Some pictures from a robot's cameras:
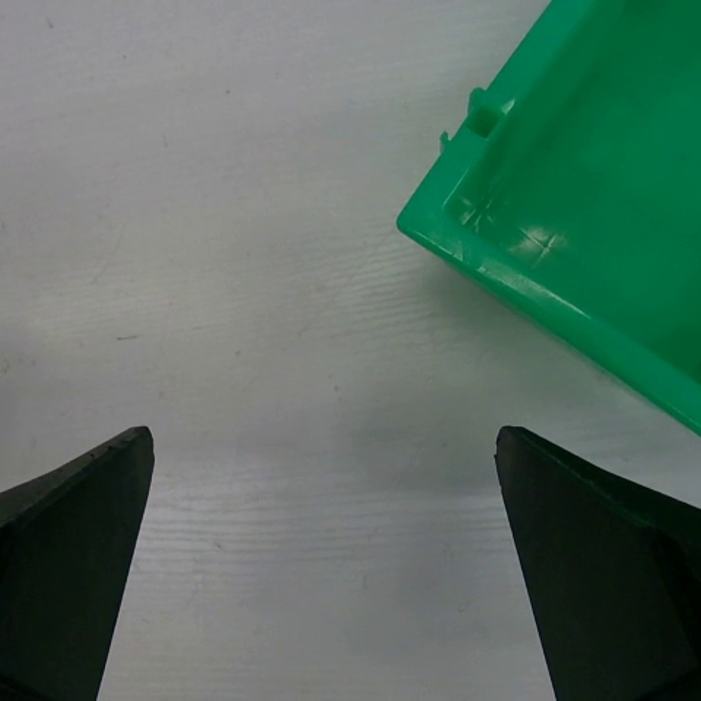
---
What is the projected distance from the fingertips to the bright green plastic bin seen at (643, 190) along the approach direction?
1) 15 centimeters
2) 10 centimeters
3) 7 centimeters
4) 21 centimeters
2)
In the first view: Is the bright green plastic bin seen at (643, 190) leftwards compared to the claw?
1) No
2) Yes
1)
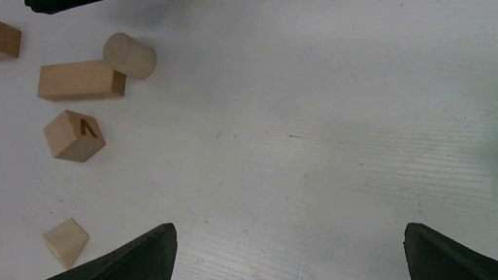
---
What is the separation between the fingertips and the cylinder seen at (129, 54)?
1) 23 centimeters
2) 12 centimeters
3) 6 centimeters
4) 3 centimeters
1)
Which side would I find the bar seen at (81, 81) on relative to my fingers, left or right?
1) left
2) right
1)
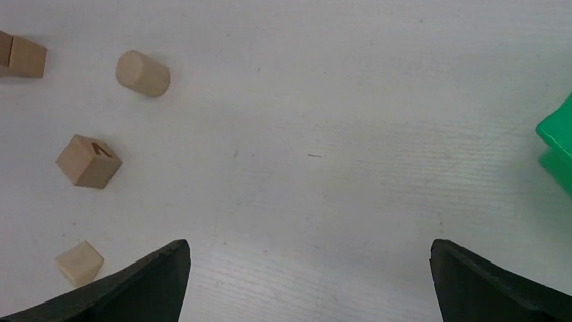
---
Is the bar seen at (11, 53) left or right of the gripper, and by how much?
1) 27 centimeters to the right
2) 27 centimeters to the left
2)
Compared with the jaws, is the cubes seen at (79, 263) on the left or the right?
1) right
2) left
2)
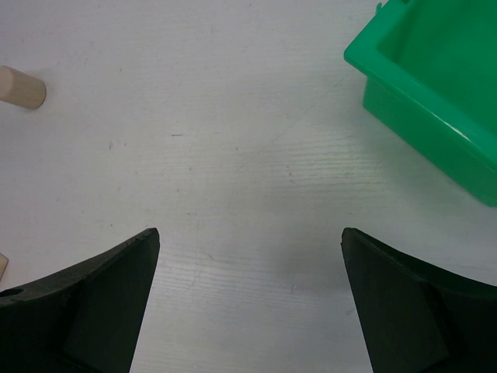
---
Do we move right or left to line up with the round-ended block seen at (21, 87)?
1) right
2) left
2)
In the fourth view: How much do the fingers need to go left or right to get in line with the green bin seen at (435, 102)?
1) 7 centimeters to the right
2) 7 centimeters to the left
1)
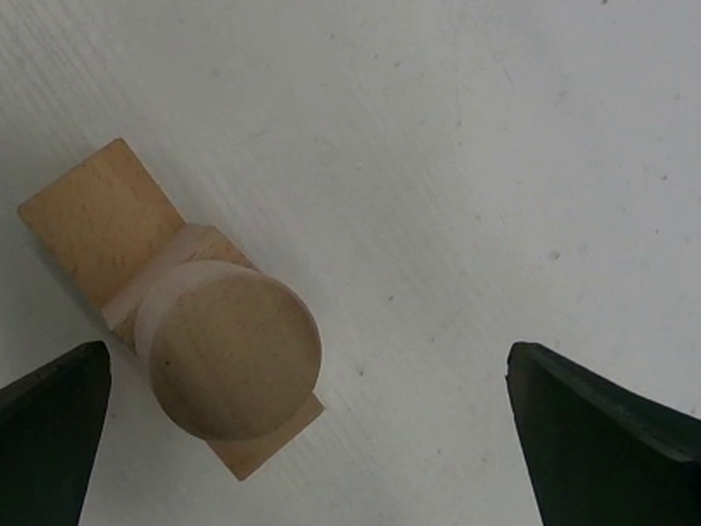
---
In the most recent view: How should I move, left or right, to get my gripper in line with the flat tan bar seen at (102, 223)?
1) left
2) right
1)
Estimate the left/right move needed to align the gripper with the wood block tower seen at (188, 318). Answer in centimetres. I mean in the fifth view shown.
2 centimeters to the left
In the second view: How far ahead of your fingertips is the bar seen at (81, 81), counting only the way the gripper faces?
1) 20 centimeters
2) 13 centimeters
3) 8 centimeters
1)
